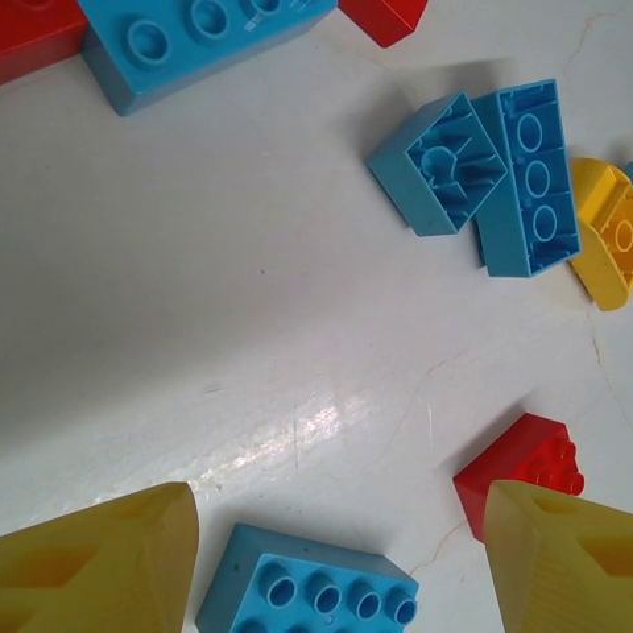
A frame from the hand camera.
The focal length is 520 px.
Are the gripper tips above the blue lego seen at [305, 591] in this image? Yes.
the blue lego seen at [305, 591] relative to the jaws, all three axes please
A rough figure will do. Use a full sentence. The hand-frame displacement from the fingertips to the blue lego seen at [305, 591] is 1 centimeter left, 6 centimeters down and 3 centimeters forward.
